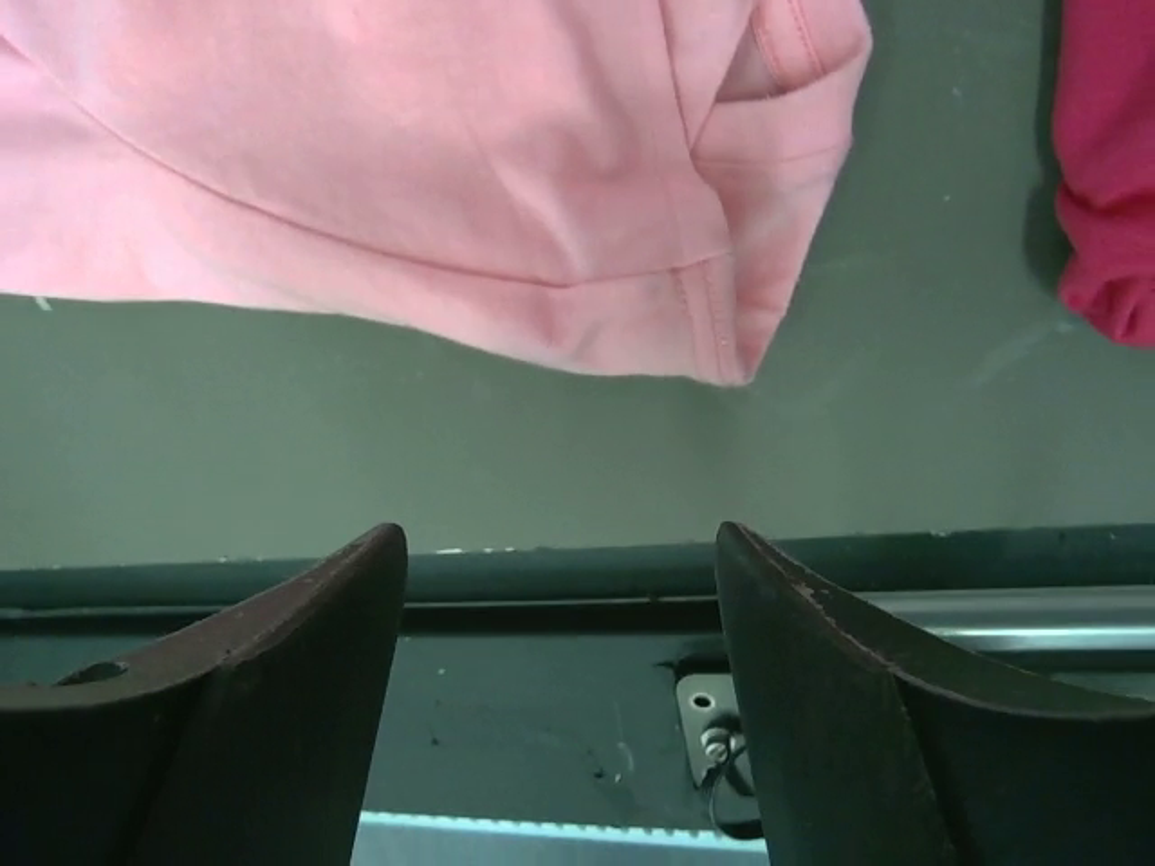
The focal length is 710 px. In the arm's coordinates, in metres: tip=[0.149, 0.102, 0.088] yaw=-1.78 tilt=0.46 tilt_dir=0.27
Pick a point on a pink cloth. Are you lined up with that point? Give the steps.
Pink cloth: pixel (571, 184)
Spot straight below the gripper: (621, 386)
Gap right in the picture: about -0.012 m
Gap up in the picture: about 0.063 m
Picture right, in the arm's axes = (cos(yaw), sin(yaw)) = (cos(-1.78), sin(-1.78)) = (-0.208, -0.978)
Picture up, in the arm's axes = (-sin(yaw), cos(yaw)) = (0.978, -0.208)
Move = gap right * picture right + gap up * picture up = -0.012 * (-0.208, -0.978) + 0.063 * (0.978, -0.208) = (0.064, -0.001) m
Target = tip + move = (0.149, 0.102) + (0.064, -0.001) = (0.213, 0.101) m
Distance to move = sqrt(0.064^2 + (-0.001)^2) = 0.064 m
Lined up (within 0.02 m)? 0.064 >= 0.02, so no
